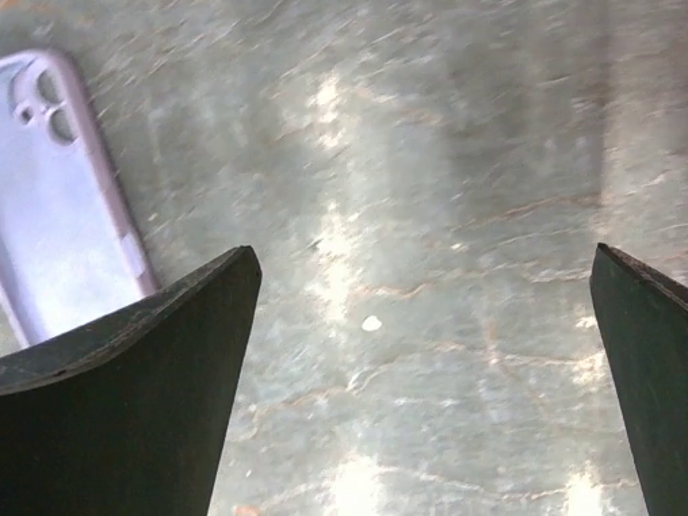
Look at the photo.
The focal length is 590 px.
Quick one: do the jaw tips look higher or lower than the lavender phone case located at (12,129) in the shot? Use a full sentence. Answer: In the shot, the jaw tips appear lower than the lavender phone case located at (12,129).
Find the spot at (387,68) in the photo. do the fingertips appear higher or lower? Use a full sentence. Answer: In the photo, the fingertips appear lower than the spot at (387,68).
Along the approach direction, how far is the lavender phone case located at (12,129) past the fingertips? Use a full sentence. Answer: Only counting the approach direction, the lavender phone case located at (12,129) is forward of the fingertip plane by 0.115 m.
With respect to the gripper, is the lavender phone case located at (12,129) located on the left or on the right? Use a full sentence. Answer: To line up with the lavender phone case located at (12,129), the gripper must shift left.
